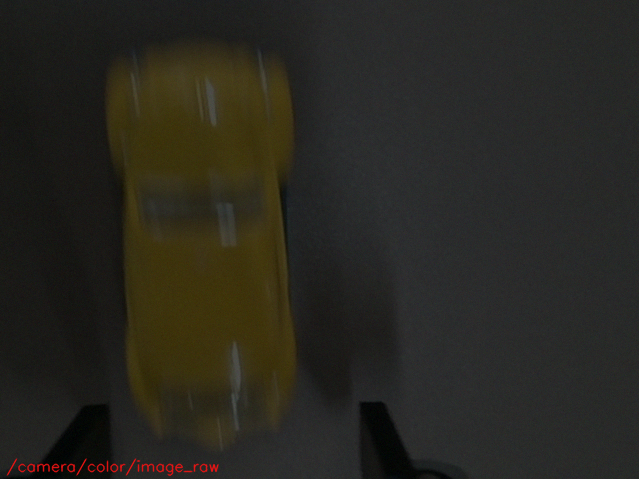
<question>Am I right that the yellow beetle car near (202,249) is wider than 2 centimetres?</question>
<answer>yes</answer>
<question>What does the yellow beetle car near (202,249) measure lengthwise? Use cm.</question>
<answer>10.4 centimetres</answer>
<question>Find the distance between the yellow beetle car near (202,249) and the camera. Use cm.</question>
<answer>11.9 centimetres</answer>
